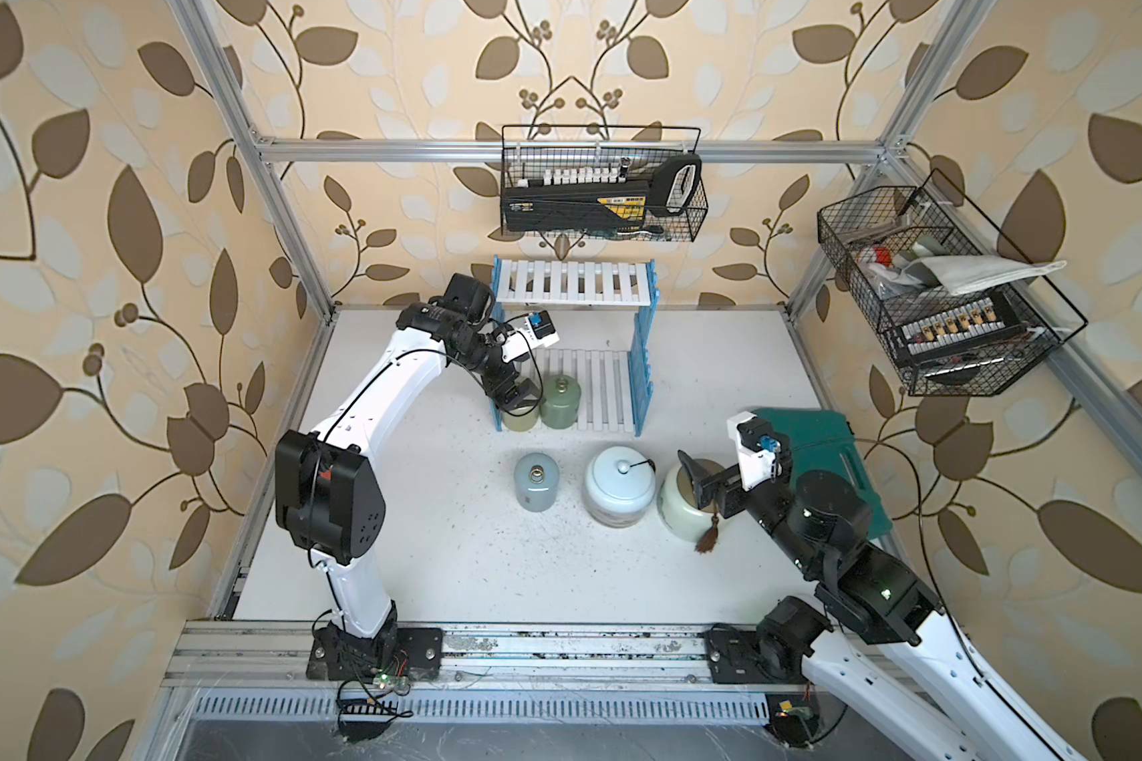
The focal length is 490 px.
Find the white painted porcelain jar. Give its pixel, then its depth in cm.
(619, 482), 82.2 cm
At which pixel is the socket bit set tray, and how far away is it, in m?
(980, 321), 0.666 m
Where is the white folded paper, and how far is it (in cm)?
(962, 274), 64.7 cm
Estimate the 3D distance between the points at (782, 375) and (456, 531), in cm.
78.2
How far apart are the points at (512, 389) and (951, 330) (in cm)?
62.6
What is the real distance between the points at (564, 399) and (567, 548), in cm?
26.6
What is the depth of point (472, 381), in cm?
59.3
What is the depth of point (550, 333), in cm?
73.2
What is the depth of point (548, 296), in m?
0.87
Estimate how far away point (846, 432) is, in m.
0.95
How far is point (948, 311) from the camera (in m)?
0.71
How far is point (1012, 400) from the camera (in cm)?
70.5
